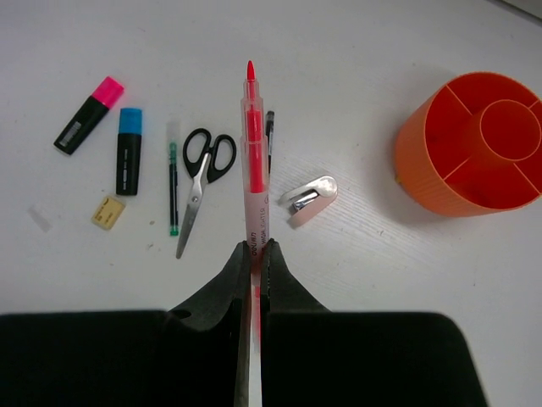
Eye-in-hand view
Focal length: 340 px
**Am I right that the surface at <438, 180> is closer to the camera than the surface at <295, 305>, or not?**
no

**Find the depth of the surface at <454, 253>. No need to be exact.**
approx. 41 cm

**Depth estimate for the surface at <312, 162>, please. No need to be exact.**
approx. 42 cm

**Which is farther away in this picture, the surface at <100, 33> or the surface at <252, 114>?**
the surface at <100, 33>

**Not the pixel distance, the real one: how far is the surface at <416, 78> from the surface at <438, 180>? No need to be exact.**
approx. 19 cm

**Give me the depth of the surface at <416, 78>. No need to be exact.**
approx. 45 cm

